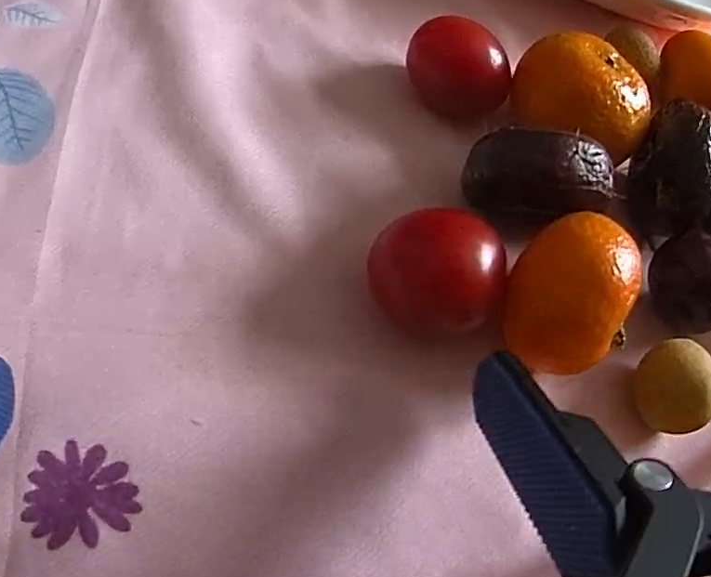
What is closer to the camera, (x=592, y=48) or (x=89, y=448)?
(x=89, y=448)

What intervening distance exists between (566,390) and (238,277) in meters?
0.09

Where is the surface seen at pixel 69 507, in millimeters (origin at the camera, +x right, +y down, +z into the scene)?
(-59, 50, 107)

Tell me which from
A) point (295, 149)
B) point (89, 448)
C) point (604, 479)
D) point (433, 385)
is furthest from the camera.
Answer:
point (295, 149)

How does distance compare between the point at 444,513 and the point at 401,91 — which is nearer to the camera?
the point at 444,513

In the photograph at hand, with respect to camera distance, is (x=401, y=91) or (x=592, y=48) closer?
(x=592, y=48)

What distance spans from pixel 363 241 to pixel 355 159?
0.03 meters

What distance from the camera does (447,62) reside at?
0.15m

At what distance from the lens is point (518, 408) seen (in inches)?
4.10

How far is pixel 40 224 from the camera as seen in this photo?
133 millimetres

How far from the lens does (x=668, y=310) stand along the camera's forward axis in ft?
0.48

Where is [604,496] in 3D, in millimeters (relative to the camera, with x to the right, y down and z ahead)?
(38, 32, 76)

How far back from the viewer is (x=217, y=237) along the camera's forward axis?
142 millimetres

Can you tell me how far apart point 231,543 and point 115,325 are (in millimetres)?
58

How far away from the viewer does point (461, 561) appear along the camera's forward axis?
117mm

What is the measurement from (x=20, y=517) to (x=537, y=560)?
11.6 cm

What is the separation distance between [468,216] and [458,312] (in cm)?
2.2

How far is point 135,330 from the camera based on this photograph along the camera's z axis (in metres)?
0.13

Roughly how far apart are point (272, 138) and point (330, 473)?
9.2 centimetres

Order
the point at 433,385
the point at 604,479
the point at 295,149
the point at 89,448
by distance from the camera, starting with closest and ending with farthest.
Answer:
the point at 604,479 < the point at 89,448 < the point at 433,385 < the point at 295,149

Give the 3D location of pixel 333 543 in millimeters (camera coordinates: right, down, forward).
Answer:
(-3, 55, 115)

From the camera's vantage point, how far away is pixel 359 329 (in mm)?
138

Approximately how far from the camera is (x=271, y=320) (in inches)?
5.34
